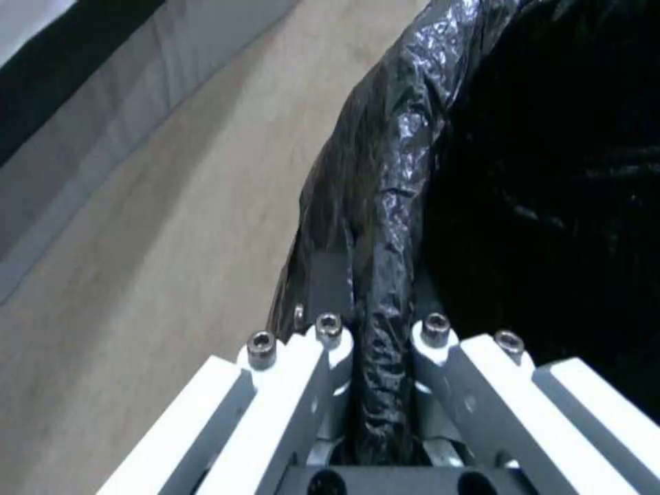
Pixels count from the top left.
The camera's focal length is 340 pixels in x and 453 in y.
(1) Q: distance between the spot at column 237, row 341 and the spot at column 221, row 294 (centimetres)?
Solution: approx 6.4 cm
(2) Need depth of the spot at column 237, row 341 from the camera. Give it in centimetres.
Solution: Maybe 47.8 cm.
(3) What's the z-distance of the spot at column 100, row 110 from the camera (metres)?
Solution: Roughly 0.515 m from the viewpoint.
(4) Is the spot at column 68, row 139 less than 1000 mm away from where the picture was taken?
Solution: Yes.
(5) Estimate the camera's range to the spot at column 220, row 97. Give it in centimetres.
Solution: I'd say 70.1 cm.
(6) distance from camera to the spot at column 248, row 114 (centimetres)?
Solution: Around 68.9 cm.
